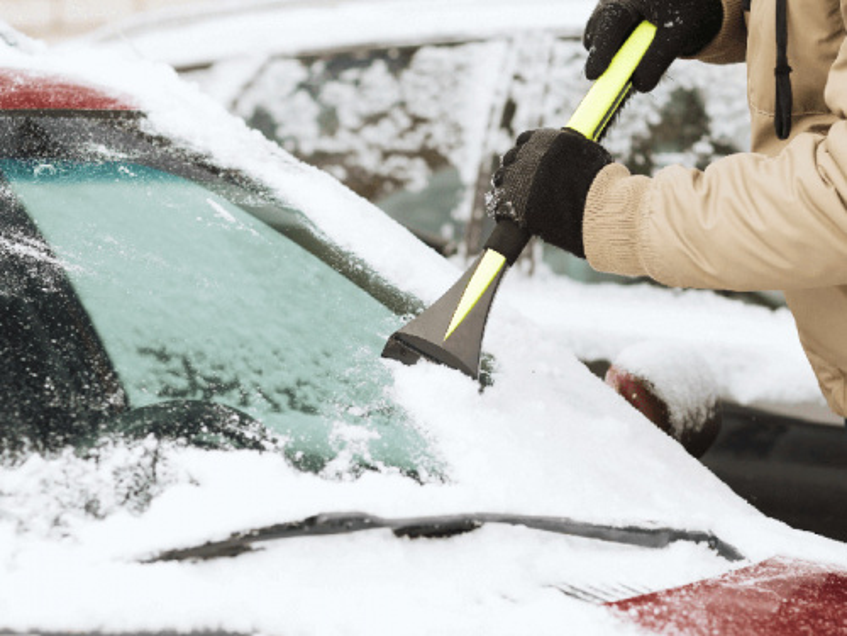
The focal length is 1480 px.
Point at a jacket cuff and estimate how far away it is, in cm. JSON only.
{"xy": [615, 221], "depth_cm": 134.5}
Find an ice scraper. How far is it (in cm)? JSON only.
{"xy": [505, 243], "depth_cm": 141.2}
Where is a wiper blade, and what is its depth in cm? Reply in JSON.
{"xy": [441, 528], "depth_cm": 118.6}
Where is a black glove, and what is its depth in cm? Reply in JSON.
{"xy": [548, 185], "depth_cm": 137.4}
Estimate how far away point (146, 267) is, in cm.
135.6
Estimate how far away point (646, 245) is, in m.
1.327
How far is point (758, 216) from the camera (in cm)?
128.2
